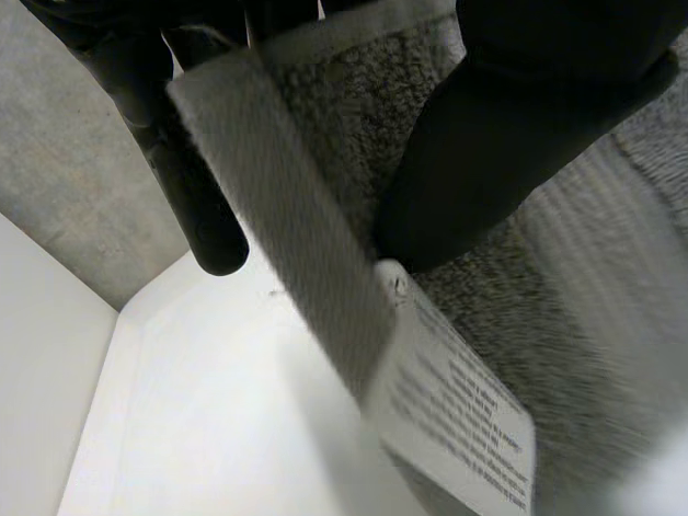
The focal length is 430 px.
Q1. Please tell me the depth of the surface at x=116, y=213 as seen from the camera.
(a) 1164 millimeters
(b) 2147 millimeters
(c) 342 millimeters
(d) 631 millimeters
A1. d

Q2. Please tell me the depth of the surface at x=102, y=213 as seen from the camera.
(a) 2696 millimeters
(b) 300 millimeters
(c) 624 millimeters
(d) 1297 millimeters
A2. c

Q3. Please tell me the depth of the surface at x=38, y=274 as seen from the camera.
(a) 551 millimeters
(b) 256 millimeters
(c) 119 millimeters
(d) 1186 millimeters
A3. a

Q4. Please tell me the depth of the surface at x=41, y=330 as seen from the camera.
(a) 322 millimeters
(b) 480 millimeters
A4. b

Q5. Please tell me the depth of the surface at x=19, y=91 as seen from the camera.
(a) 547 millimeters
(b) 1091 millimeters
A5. a

